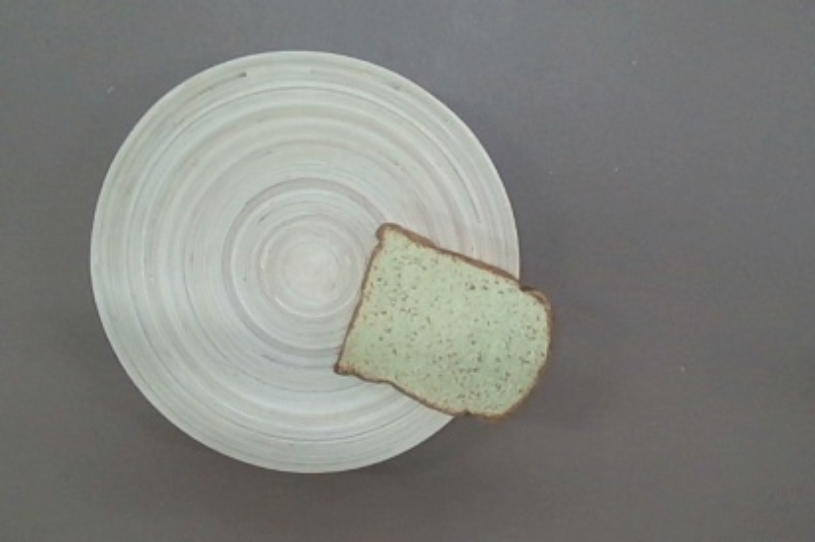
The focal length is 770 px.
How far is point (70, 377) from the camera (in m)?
0.59
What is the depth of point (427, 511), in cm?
62.6
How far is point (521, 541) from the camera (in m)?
0.64
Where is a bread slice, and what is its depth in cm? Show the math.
Position in the image: (446, 330)
Edges: (361, 296), (543, 364)
Span in pixels = √((543 − 361)² + (364 − 296)²) = 194 px
Real span ≈ 13.7 cm
Depth = focal length × real span / span in pixels = 770 × 13.7 / 194 = 54.4 cm
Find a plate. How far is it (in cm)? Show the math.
Position in the image: (255, 182)
Edges: (210, 446), (383, 69)
Span in pixels = √((383 − 210)² + (446 − 69)²) = 415 px
Real span ≈ 29.6 cm
Depth = focal length × real span / span in pixels = 770 × 29.6 / 415 = 54.9 cm
